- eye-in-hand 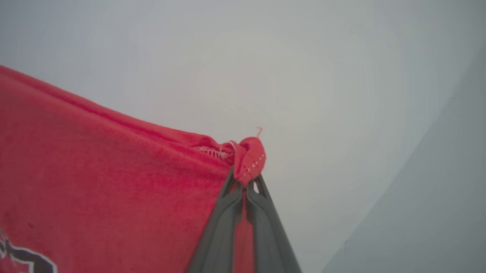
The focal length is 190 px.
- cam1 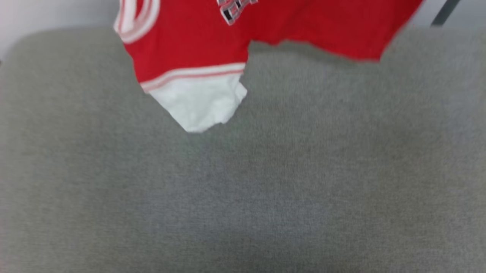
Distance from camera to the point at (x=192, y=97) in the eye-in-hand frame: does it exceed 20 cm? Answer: yep
